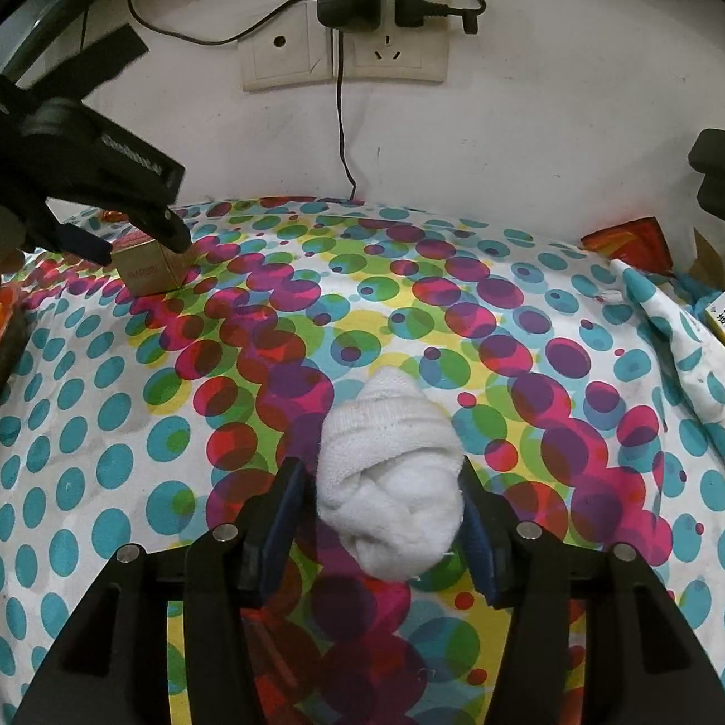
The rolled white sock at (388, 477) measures 5 centimetres across.
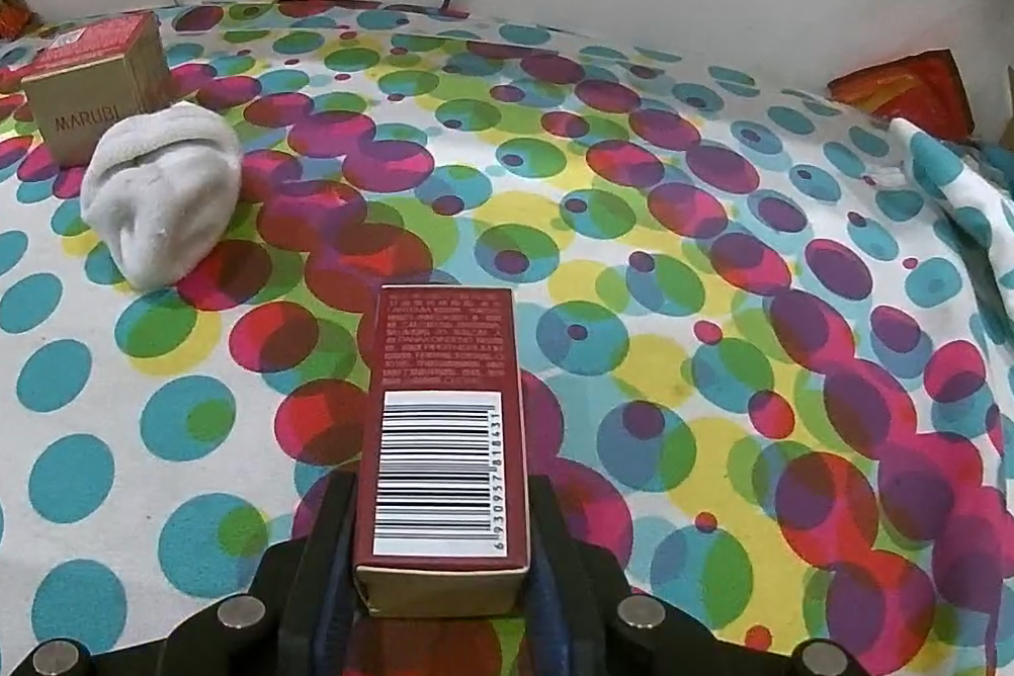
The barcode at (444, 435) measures 2 centimetres across.
